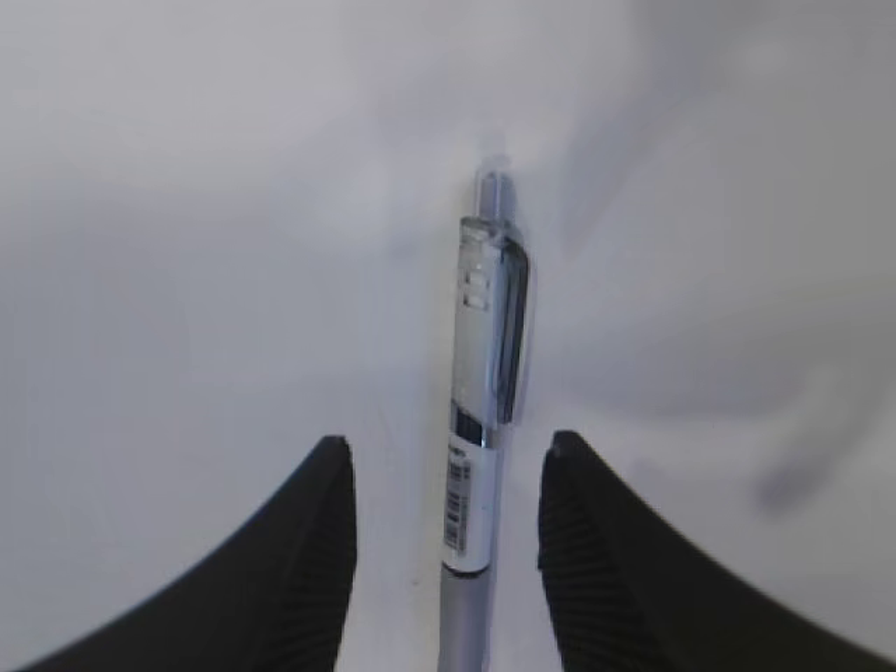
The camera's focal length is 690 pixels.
Please state the horizontal and vertical adjustment that aligns the gripper's axis with the silver pen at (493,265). Answer: Right 1.1 cm, up 2.0 cm
I need the approach-axis distance from the fingertips to the silver pen. Answer: About 4.0 cm
